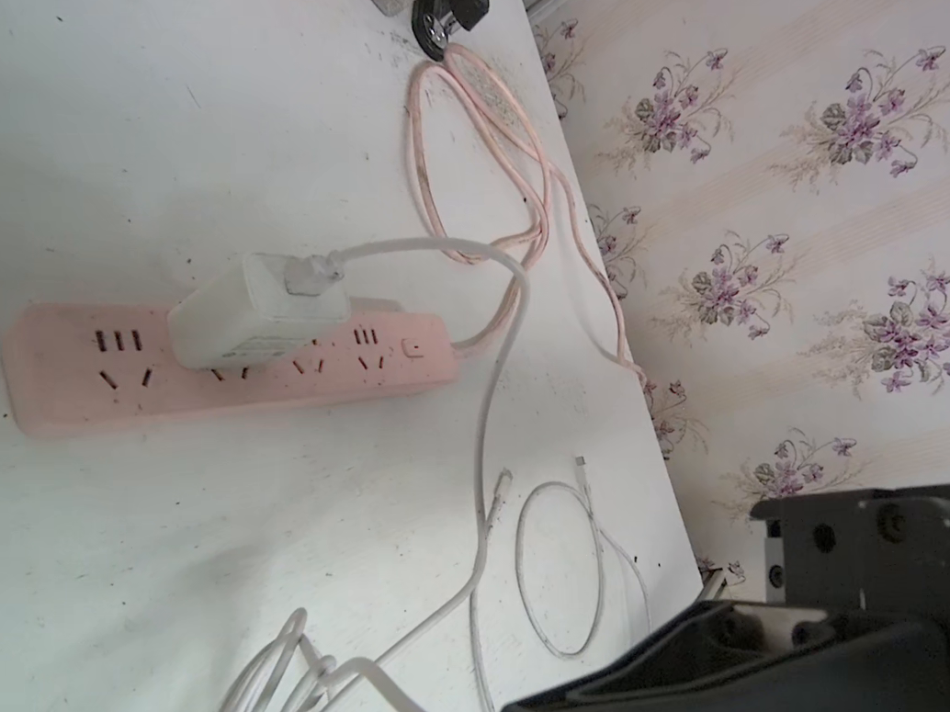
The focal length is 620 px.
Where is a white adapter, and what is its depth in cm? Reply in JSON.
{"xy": [275, 302], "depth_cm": 23.3}
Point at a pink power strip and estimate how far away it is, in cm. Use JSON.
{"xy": [91, 371], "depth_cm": 22.9}
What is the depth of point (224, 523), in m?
0.28
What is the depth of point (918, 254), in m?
0.66
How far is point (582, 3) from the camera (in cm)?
78.3
